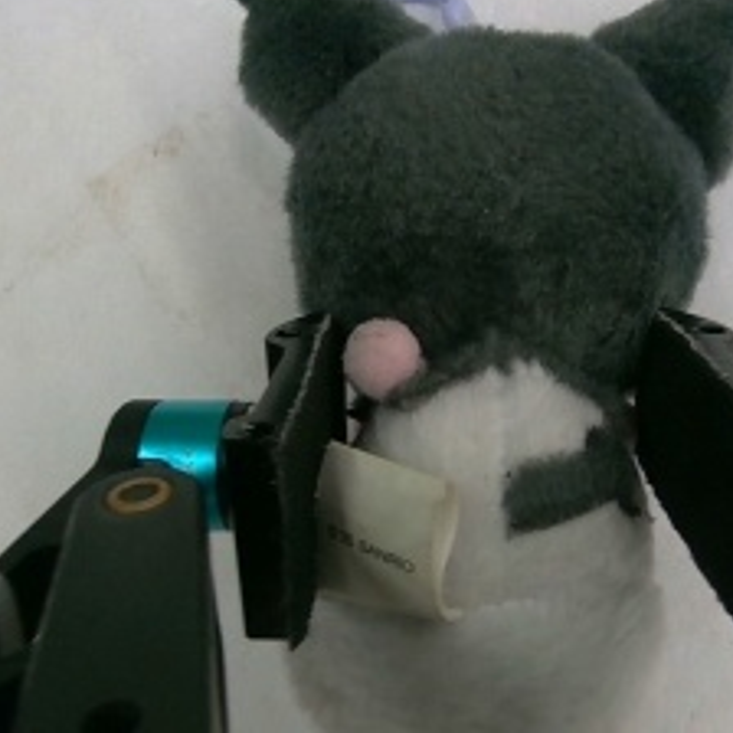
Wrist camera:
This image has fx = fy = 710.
What width must the gripper clear to close on the small printed tag at <387, 505>? Give it in centimetres.
1.6 cm
